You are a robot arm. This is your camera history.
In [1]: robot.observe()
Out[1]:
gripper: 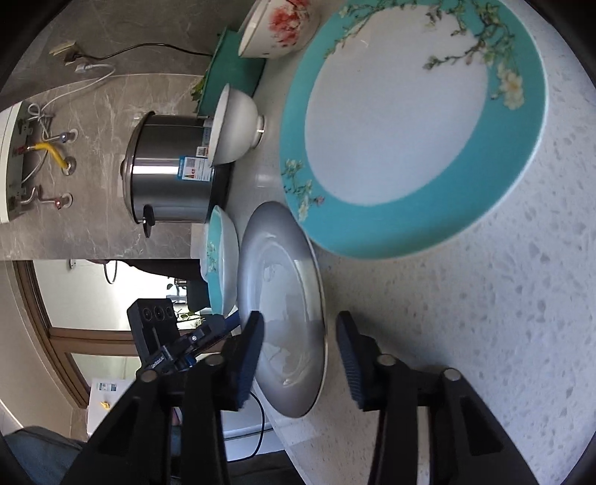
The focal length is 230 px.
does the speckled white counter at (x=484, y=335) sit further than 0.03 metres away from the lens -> yes
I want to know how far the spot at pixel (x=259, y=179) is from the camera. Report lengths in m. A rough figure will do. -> roughly 0.27 metres
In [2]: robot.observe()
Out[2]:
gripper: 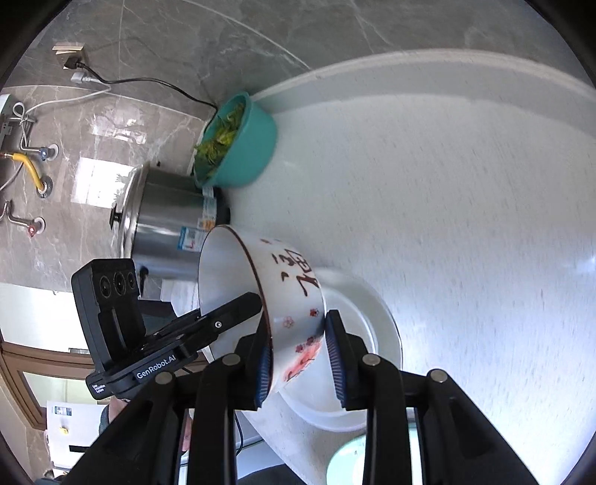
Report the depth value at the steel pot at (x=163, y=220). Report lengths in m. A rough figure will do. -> roughly 0.35 metres
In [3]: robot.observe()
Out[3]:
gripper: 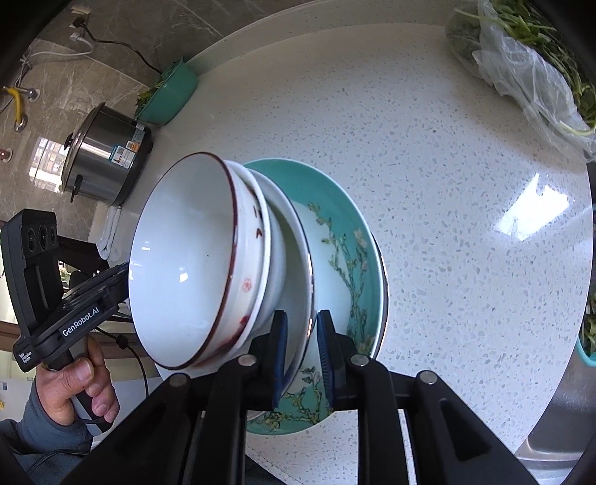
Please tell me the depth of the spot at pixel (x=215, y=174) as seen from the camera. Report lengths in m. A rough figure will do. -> roughly 0.11 metres
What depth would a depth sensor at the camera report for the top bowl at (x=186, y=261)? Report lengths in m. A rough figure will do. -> roughly 0.15 metres
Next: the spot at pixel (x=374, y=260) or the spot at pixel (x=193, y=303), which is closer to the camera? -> the spot at pixel (x=374, y=260)
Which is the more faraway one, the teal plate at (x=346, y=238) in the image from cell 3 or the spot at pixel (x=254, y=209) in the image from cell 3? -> the teal plate at (x=346, y=238) in the image from cell 3
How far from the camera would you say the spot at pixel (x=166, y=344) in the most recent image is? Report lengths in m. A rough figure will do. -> roughly 0.12 metres
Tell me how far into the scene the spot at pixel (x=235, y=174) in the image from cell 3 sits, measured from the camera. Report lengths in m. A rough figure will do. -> roughly 0.10 metres
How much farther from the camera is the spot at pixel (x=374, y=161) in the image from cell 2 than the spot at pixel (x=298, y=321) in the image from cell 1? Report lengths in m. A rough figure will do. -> 0.05 metres
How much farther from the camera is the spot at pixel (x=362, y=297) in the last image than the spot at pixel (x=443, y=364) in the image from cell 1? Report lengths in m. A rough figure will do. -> 0.04 metres
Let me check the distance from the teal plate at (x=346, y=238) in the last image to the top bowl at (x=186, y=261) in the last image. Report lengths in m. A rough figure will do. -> roughly 0.11 metres
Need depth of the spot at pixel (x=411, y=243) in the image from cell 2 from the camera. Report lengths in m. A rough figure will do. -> roughly 0.20 metres
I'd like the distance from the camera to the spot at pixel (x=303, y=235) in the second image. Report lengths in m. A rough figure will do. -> roughly 0.30 metres
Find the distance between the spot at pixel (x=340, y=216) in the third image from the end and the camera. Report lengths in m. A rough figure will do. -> roughly 0.13 metres
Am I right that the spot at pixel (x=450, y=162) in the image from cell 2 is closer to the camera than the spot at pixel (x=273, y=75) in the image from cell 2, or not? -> yes
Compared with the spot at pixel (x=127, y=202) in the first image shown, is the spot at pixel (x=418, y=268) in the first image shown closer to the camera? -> yes
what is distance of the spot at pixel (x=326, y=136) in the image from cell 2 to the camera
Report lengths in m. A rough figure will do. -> roughly 0.29 metres
